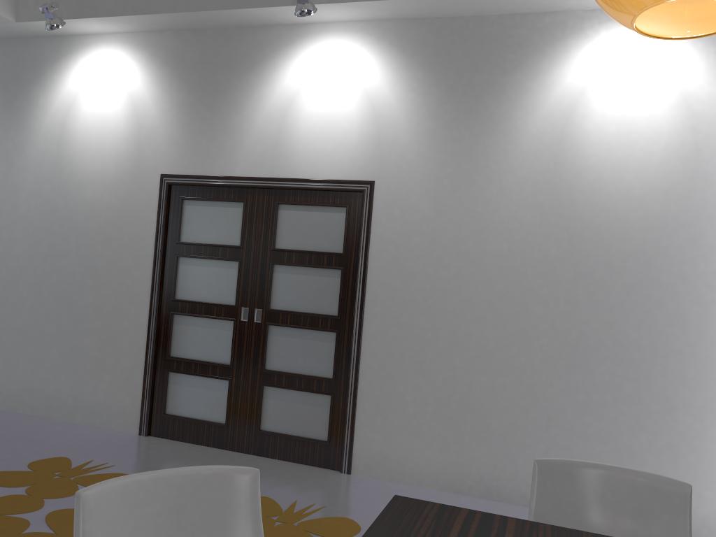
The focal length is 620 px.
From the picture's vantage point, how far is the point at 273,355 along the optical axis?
4.58m

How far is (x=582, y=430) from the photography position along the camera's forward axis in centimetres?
389

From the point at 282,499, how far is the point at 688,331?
8.69 ft

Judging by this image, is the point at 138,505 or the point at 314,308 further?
the point at 314,308

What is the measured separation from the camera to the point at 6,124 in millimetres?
5390

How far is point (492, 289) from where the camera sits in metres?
4.08

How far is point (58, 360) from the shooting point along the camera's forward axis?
514 centimetres

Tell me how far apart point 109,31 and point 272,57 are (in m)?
1.48

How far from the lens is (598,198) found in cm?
390

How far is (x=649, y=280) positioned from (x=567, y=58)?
150cm

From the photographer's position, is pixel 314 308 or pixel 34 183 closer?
pixel 314 308

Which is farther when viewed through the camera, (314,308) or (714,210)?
(314,308)

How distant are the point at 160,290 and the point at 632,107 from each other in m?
3.61

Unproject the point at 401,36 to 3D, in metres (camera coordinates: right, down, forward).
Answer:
(0.30, -1.62, 4.33)

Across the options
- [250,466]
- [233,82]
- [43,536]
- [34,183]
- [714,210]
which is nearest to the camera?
[43,536]

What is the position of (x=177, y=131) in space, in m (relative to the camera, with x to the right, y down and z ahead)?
(-1.42, -1.08, 4.86)

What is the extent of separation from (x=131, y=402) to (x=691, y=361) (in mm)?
3997

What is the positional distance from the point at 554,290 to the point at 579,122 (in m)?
1.08

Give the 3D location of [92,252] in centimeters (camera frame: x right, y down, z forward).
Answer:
(-217, -13, 507)

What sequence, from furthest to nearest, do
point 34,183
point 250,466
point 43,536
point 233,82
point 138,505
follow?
point 34,183 > point 233,82 > point 250,466 > point 43,536 > point 138,505

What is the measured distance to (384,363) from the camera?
429cm

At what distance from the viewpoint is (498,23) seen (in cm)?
413

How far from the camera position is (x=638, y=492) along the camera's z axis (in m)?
2.10
